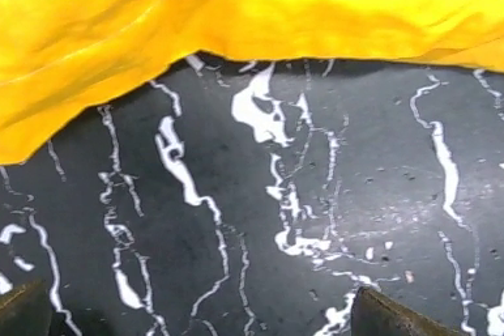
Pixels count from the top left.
Input: Verify: TCP axis passes within 40 millimeters of the yellow fabric at 187,4.
Output: yes
Input: How far is the yellow fabric at 187,4 in front of your fingers, counting only the direction they point? Roughly is fine. Tell me briefly.
Output: 116 millimeters ahead.
